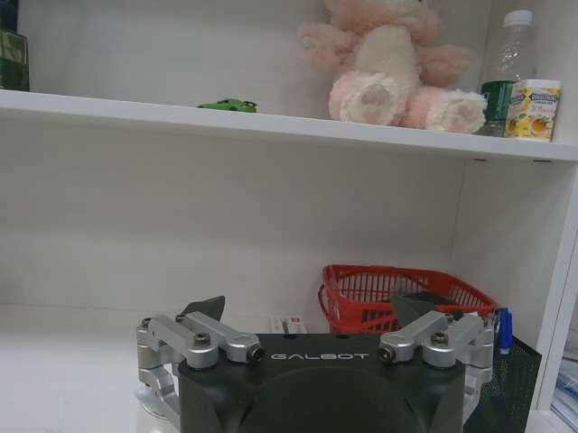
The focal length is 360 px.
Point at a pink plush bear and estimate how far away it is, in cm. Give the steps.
Position in the image: (388, 63)
Edges: (315, 66), (466, 66)
Span in the image = 466 - 315 = 151 px
Actual span ≈ 22.0 cm
Depth = focal length × actual span / span in the image = 360 × 22.0 / 151 = 52.5 cm
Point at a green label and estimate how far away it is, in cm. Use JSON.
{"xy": [495, 100], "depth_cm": 49.2}
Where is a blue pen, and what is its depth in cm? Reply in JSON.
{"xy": [505, 329], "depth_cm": 44.4}
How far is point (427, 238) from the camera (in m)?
0.672
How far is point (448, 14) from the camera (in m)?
0.601
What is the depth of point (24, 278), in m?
0.634
